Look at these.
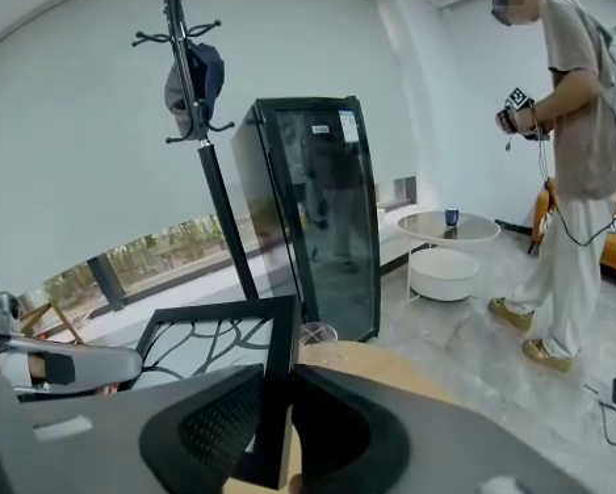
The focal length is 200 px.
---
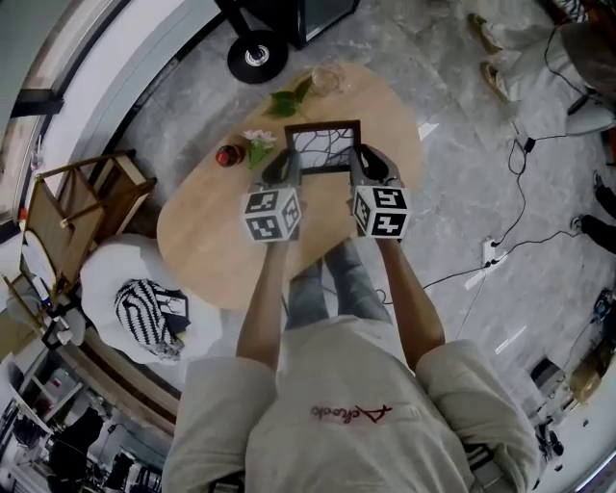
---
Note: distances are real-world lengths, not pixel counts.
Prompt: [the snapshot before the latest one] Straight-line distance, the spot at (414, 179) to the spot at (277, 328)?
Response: Approximately 196.1 centimeters

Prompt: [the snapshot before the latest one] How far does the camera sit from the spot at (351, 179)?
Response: Approximately 64.5 centimeters

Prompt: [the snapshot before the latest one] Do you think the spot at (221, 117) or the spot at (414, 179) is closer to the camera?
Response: The spot at (221, 117)

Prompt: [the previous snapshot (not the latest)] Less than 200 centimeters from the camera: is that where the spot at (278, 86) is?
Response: Yes

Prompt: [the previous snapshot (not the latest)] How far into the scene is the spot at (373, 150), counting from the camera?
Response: Approximately 133.9 centimeters

